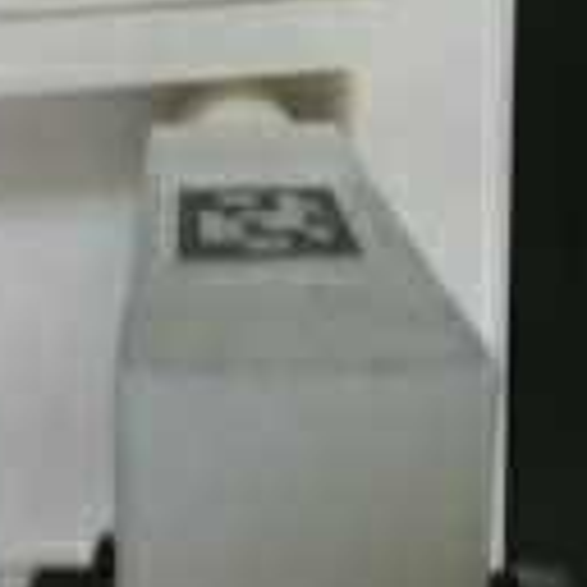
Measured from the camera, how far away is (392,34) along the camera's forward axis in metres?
0.123

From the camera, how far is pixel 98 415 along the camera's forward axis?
0.495 ft

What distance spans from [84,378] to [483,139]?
3.28 inches

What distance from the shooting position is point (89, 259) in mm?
146

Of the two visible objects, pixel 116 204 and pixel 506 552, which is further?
pixel 506 552

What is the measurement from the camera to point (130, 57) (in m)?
0.117

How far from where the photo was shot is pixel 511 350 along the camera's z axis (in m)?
0.163

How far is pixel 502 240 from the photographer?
13.0 centimetres

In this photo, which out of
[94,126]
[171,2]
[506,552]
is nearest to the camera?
[171,2]

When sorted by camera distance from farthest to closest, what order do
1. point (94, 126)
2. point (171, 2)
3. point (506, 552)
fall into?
point (506, 552)
point (94, 126)
point (171, 2)

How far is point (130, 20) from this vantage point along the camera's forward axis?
0.116 m

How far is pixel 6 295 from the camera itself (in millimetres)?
145

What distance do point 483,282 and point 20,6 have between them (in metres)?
0.083

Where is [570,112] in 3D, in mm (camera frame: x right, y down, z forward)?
(58, -21, 156)

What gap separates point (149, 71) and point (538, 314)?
92 millimetres

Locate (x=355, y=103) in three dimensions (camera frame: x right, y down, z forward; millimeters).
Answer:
(11, -18, 124)

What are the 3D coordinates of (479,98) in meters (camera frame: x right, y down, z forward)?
(0.031, -0.019, 0.126)

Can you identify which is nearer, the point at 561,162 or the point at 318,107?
the point at 318,107

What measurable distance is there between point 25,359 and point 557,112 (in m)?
0.115

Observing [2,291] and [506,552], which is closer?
[2,291]

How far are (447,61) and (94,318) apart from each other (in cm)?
7.6

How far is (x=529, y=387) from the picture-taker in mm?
165

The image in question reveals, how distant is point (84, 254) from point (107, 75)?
0.035 m
